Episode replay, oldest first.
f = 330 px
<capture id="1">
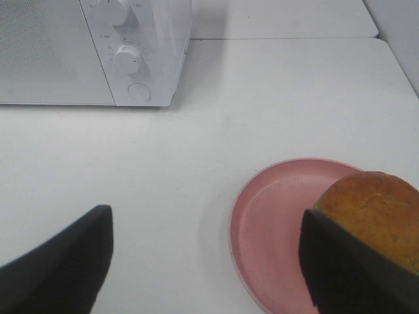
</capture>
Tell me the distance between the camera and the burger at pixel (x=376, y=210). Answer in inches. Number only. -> 10.9
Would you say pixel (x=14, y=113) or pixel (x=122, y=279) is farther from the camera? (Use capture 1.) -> pixel (x=14, y=113)
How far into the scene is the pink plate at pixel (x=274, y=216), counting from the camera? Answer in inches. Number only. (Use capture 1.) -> 15.4
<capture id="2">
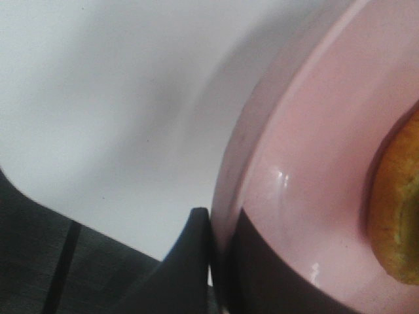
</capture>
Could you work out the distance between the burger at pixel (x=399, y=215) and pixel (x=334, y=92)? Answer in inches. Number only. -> 2.5
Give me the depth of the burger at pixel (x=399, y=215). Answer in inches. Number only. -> 5.6
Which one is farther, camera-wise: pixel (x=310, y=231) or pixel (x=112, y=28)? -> pixel (x=112, y=28)
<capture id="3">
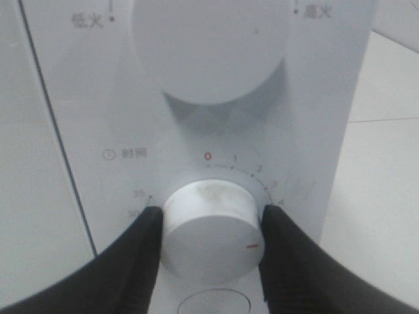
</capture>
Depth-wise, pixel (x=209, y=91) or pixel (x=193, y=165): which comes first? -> pixel (x=209, y=91)
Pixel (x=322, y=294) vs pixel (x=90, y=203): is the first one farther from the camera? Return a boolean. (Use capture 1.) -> false
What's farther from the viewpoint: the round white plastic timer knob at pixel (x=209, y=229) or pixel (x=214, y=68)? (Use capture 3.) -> round white plastic timer knob at pixel (x=209, y=229)
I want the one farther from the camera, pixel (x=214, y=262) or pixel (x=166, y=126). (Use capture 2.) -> pixel (x=166, y=126)
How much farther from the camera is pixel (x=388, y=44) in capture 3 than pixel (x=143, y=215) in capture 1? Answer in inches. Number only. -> 10.2
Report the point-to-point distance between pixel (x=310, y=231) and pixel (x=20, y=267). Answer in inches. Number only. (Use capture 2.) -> 39.0
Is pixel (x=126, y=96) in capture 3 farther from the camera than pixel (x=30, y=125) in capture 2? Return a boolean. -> false
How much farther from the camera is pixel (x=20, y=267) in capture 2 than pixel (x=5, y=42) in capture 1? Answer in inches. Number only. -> 17.6
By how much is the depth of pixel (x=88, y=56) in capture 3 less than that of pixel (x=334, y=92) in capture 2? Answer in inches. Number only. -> 1.4
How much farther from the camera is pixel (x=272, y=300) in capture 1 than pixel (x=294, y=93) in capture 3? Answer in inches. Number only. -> 8.9
